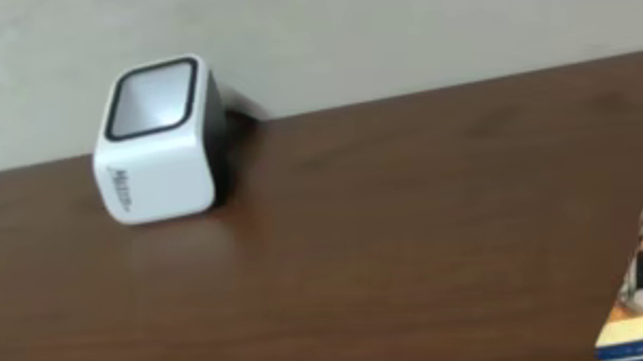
Please estimate how far the point at column 569, row 90 lies from the scanner at column 157, row 144.
Looks like 320 mm.
Which sits closer to the camera, the scanner at column 157, row 144 or the point at column 443, row 97, in this frame?
Should be the scanner at column 157, row 144.
Estimate the true distance between the point at column 526, row 206 and the point at column 60, row 189.
Straight line: 413 mm.
Compute the depth of the point at column 394, row 28 in camera coordinates.
Approximately 573 mm.
